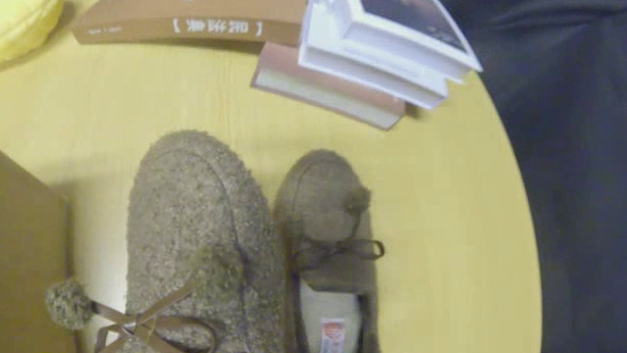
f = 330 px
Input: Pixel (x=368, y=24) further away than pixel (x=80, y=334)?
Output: Yep.
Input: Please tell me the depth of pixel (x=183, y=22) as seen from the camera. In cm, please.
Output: 31.1
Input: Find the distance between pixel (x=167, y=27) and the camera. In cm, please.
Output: 31.3
